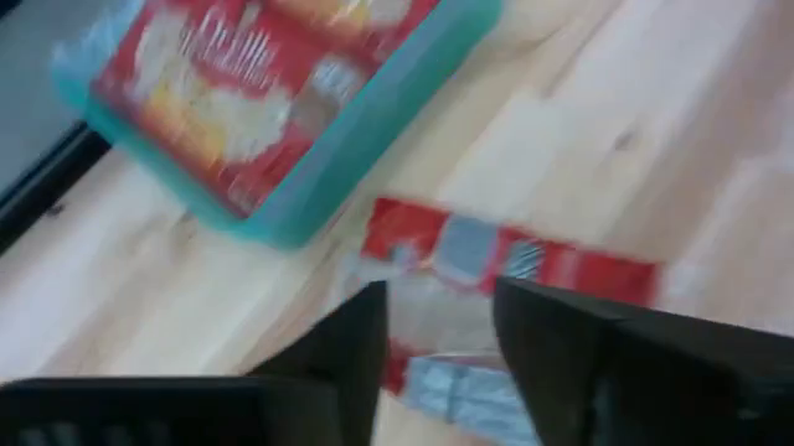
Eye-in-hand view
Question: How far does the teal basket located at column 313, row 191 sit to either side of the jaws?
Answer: Left by 5.8 cm

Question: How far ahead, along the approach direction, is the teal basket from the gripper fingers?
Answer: Approx. 11.5 cm

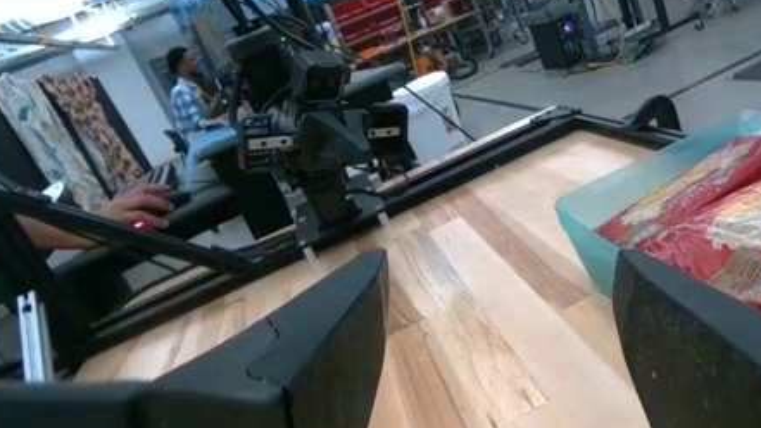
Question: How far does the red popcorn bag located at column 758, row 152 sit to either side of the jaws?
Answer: Right by 19.6 cm

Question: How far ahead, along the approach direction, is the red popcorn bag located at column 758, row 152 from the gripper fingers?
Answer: Approx. 26.6 cm

